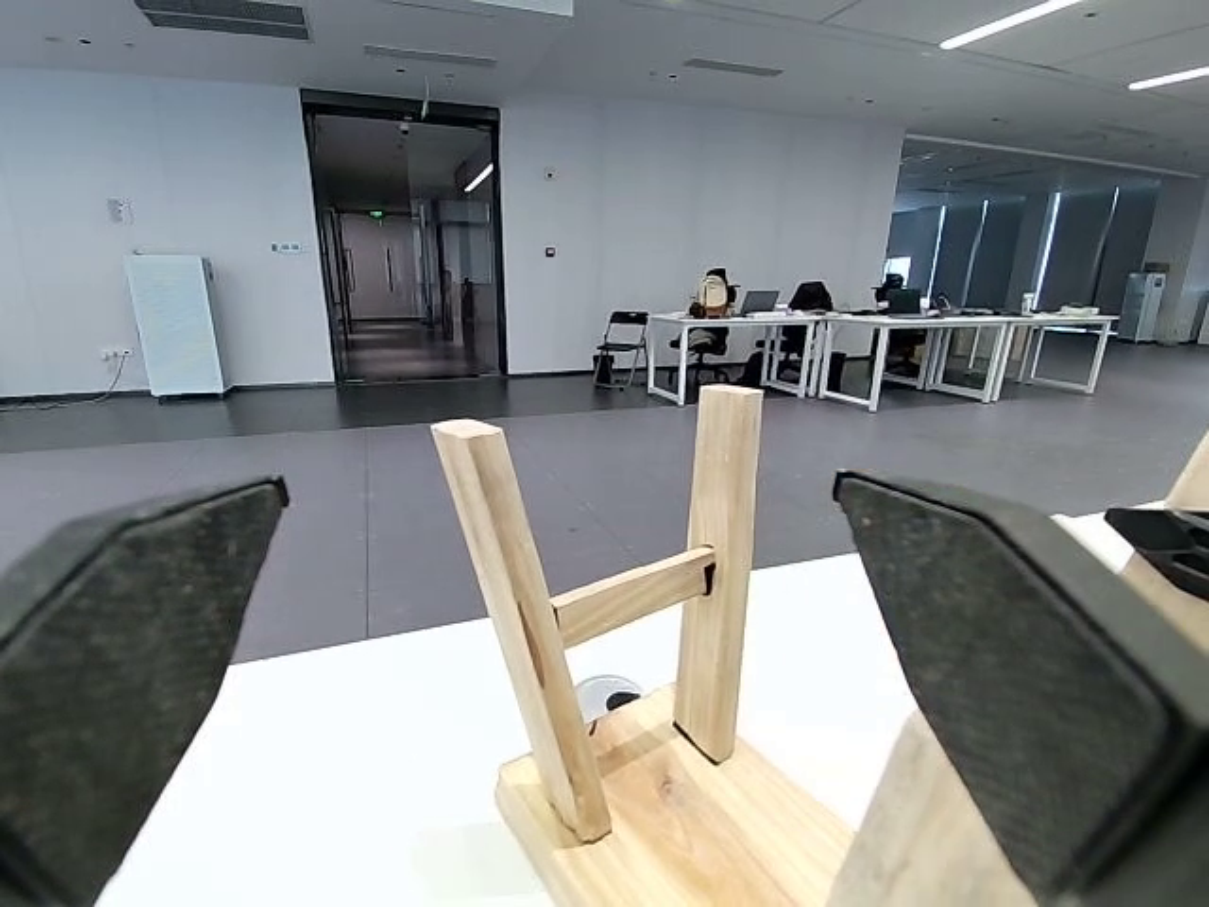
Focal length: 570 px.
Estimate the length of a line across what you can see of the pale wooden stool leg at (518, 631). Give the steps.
Actual size ~ 2.7 cm
Edge pixels: (500, 637), (554, 620)
Size in pixels = sqrt((554 - 500)**2 + (637 - 620)**2) = 57 px
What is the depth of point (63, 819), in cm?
6.2
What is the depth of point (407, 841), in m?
0.318
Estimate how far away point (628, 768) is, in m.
0.333
